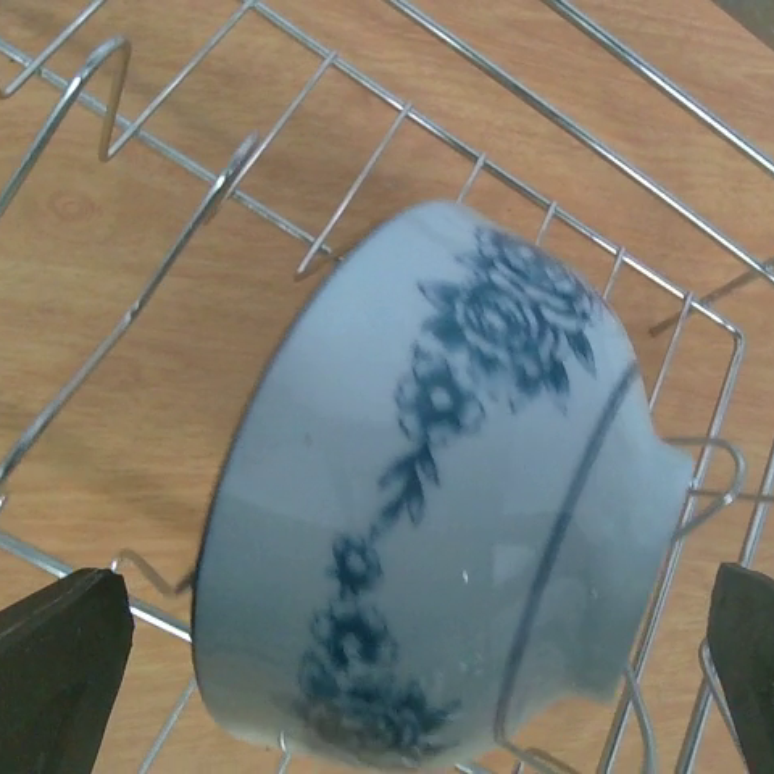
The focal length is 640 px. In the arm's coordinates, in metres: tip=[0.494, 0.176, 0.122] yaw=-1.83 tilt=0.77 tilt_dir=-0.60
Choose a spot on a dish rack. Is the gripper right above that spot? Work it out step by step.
Dish rack: at (110, 57)
Where the gripper would land: (420, 607)
Gap right in the image ≈ -0.076 m
Gap up in the image ≈ 0.165 m
Image right, in the arm's axes = (cos(yaw), sin(yaw)) = (cos(-1.83), sin(-1.83)) = (-0.256, -0.967)
Image up, in the arm's axes = (-sin(yaw), cos(yaw)) = (0.967, -0.256)
Move = gap right * image right + gap up * image up = -0.076 * (-0.256, -0.967) + 0.165 * (0.967, -0.256) = (0.179, 0.031) m
New position = tip + move = (0.494, 0.176) + (0.179, 0.031) = (0.673, 0.207) m
Length of the move = sqrt(0.179^2 + 0.031^2) = 0.182 m
Lined up (within 0.02 m)? 0.182 >= 0.02, so no
